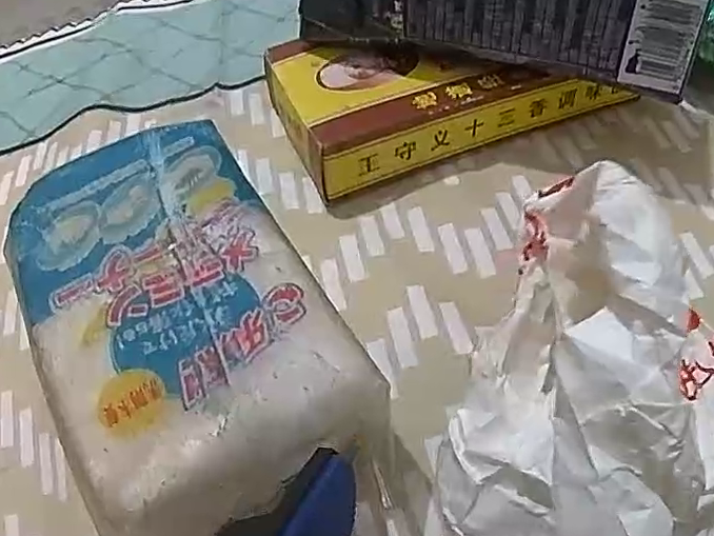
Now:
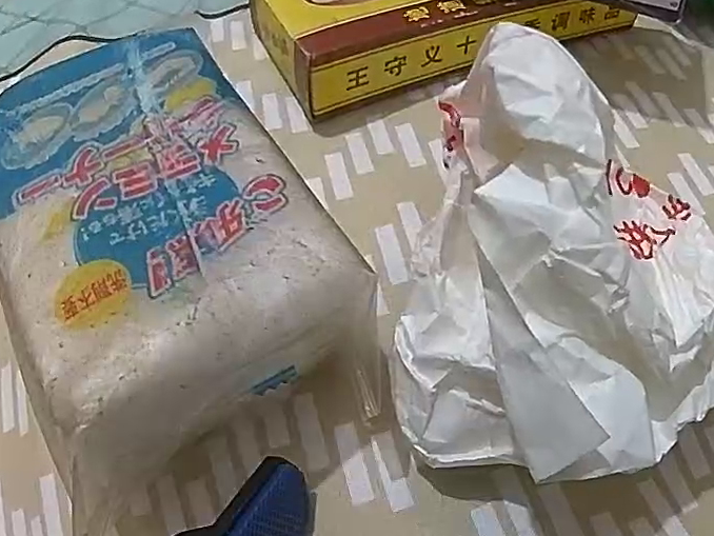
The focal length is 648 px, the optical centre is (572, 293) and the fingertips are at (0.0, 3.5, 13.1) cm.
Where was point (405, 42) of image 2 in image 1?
[415, 129]
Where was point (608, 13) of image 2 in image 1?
[612, 91]
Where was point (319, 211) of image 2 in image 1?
[335, 319]
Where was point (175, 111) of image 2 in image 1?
[197, 214]
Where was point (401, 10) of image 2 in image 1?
[410, 96]
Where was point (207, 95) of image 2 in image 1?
[227, 197]
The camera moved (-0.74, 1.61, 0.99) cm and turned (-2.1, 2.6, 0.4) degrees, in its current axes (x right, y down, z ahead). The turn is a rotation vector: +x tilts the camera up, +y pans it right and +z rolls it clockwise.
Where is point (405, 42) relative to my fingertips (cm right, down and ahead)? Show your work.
Match in image 1: (415, 129)
Lens distortion: too large to triangulate
Depth by eye ≈ 16.3 cm
Right of the camera ≈ -4.5 cm
Down from the camera ≈ -6.8 cm
Offset = (right, down, depth) - fingertips = (-4.5, -6.8, 16.3) - (0.0, 3.5, 13.1) = (-4.5, -10.3, 3.2) cm
Between the fingers? no
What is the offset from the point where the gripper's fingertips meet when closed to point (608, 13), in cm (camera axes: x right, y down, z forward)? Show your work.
Match in image 1: (612, 91)
Lens distortion: too large to triangulate
Depth by eye ≈ 20.7 cm
Right of the camera ≈ 1.2 cm
Down from the camera ≈ -9.6 cm
Offset = (right, down, depth) - fingertips = (1.2, -9.6, 20.7) - (0.0, 3.5, 13.1) = (1.2, -13.1, 7.6) cm
Between the fingers? no
